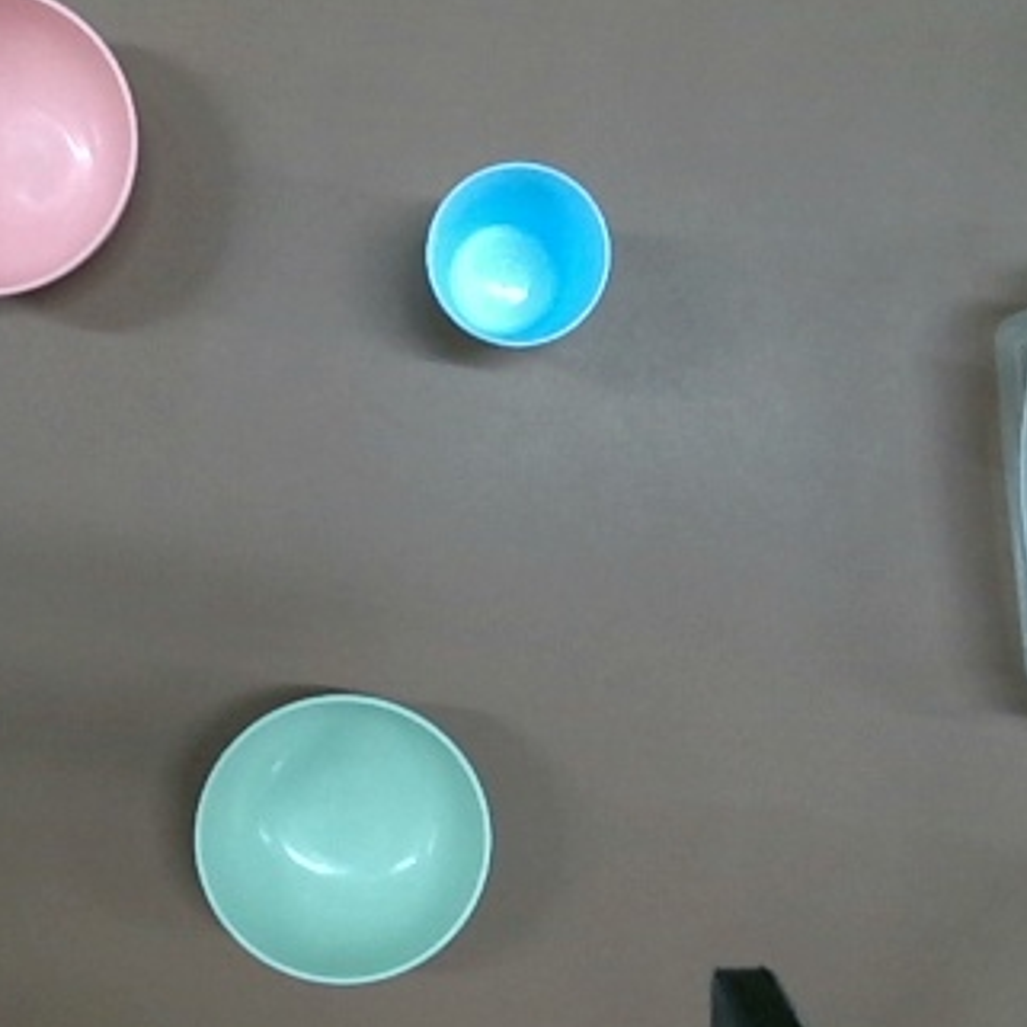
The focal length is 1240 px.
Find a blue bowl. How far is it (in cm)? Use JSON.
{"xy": [523, 241], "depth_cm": 59.1}
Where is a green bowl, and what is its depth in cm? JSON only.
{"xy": [343, 811], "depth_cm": 61.0}
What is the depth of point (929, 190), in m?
0.601
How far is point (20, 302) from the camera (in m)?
0.596
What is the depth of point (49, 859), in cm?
61.6
